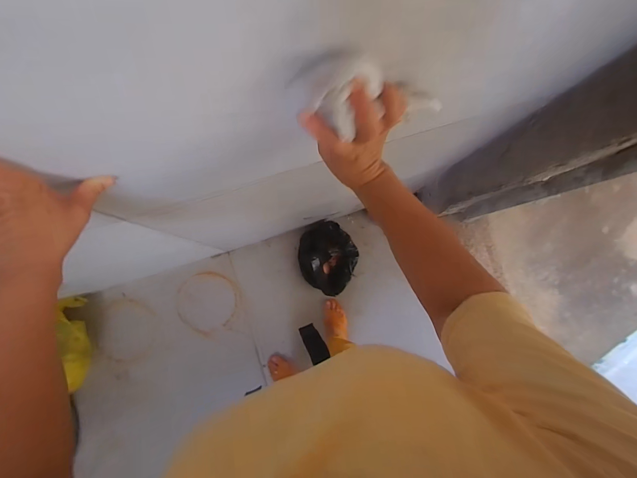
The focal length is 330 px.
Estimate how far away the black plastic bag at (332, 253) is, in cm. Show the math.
Opposite edges: (328, 220), (328, 296)
Physical size: about 29.9 cm
Apparent size = 296 - 220 = 76 px
Distance from the camera = focal length * physical size / apparent size = 330 * 29.9 / 76 = 129.8 cm
